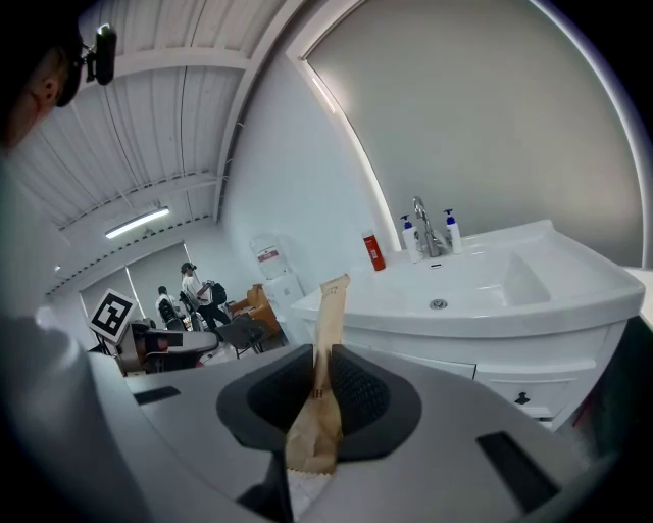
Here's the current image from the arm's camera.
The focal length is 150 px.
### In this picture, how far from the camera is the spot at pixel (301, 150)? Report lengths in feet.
3.1

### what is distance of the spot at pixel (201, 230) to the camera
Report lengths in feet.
10.0

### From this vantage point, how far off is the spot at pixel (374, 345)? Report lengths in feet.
1.4

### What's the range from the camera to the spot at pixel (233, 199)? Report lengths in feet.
7.0

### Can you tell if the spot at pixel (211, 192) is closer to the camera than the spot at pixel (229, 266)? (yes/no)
yes

